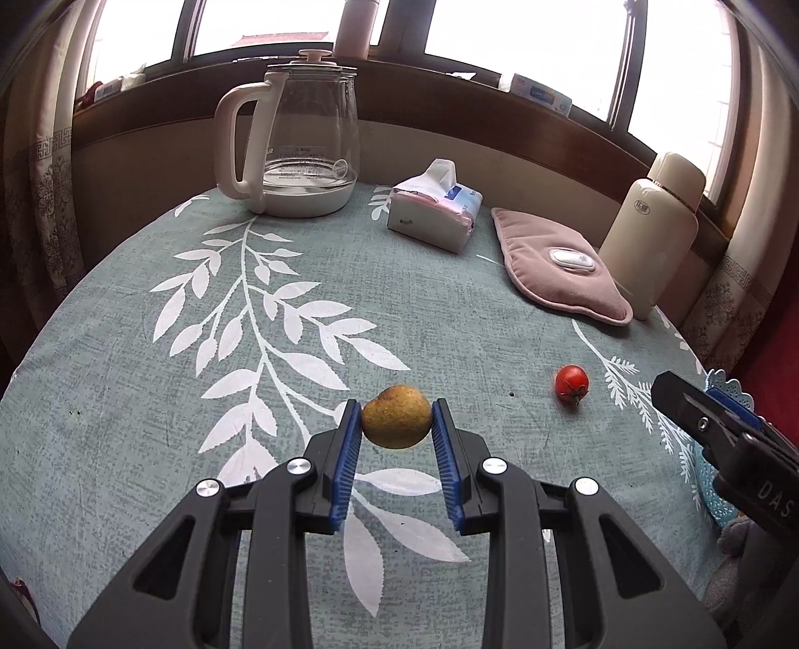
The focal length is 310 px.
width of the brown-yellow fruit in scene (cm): 3
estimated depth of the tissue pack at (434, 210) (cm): 32
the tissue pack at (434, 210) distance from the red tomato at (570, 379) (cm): 22
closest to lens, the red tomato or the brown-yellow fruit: brown-yellow fruit
